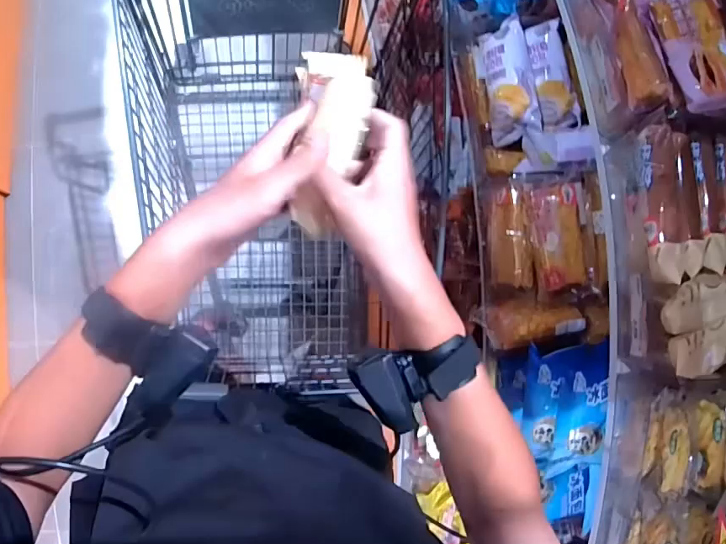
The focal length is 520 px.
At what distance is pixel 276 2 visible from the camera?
781 millimetres

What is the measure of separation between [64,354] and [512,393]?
1.872 feet

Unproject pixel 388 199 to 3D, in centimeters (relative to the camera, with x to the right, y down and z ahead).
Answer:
(1.9, -5.1, 37.1)

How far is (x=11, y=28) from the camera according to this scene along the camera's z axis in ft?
3.788

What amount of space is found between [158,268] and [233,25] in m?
0.641

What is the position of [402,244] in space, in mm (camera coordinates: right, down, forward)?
(28, -19, 366)

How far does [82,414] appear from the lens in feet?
1.011

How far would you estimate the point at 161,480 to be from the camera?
34.1cm

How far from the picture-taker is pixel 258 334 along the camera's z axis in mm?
1444

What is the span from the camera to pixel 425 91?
952 millimetres

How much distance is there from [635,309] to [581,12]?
1.098 feet

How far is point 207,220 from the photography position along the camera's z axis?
0.331 metres

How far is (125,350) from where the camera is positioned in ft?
1.069

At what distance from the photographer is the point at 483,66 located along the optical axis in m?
0.755

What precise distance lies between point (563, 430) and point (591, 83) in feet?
1.371

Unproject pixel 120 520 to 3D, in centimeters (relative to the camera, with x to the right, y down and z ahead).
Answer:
(-15.9, 17.5, 30.0)
